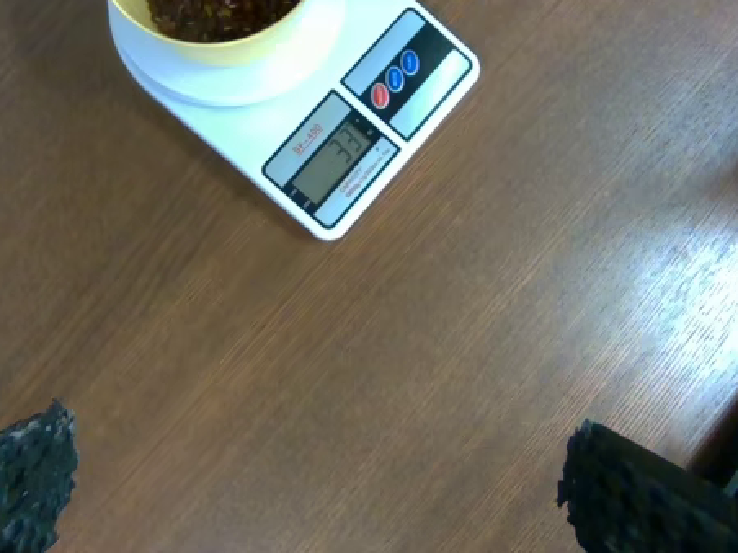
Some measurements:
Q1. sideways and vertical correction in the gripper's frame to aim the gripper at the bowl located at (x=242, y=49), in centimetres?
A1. left by 4.4 centimetres, up by 5.0 centimetres

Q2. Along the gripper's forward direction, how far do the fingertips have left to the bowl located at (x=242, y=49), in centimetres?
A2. around 22.3 centimetres

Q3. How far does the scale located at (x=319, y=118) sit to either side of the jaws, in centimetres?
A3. left by 0.5 centimetres

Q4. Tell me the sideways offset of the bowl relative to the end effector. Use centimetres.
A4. left by 4.4 centimetres

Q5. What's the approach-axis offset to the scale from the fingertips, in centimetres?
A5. around 25.4 centimetres

